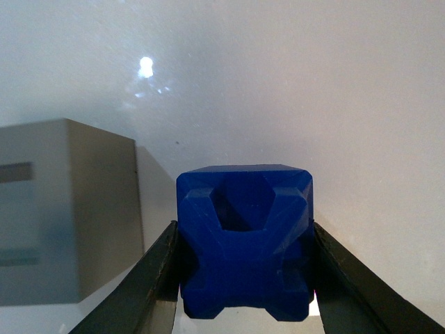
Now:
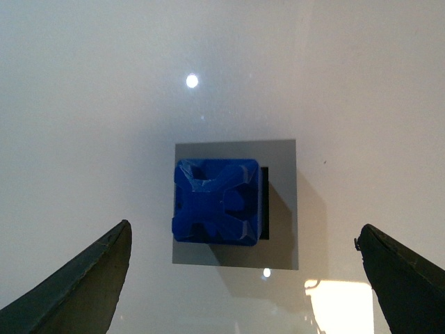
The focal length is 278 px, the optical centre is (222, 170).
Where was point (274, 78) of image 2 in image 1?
[108, 36]
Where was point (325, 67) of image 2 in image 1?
[168, 17]
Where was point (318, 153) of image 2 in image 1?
[167, 130]
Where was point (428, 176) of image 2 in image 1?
[300, 147]
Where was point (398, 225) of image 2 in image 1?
hidden
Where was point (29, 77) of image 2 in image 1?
out of view
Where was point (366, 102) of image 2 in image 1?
[221, 58]
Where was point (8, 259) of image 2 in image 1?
out of view
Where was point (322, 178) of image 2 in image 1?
[174, 162]
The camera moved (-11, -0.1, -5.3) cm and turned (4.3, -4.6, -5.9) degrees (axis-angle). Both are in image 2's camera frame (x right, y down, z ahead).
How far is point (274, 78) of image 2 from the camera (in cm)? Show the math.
Same point in image 1: (108, 36)
Lens distortion: small
With the camera's turn undone = (108, 36) rotated by (-4.3, 4.6, 5.9) degrees = (149, 55)
Disparity in x = 149 - 274 = -125 px
Pixels from centre = 149 - 222 = -73 px
Depth = (focal length * move right - pixels from centre * move ahead) / disparity = (278 * (-11) - (-73) * (-5.3)) / (-125) = (-3058 - 386.9) / (-125) = -3444.9 / (-125) = 27.6 cm
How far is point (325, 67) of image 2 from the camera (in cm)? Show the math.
Same point in image 1: (168, 17)
Lens distortion: small
With the camera's turn undone = (168, 17) rotated by (-4.3, 4.6, 5.9) degrees = (207, 41)
Disparity in x = 207 - 325 = -118 px
Pixels from centre = 207 - 222 = -15 px
Depth = (focal length * move right - pixels from centre * move ahead) / disparity = (278 * (-11) - (-15) * (-5.3)) / (-118) = (-3058 - 79.5) / (-118) = -3137.5 / (-118) = 26.6 cm
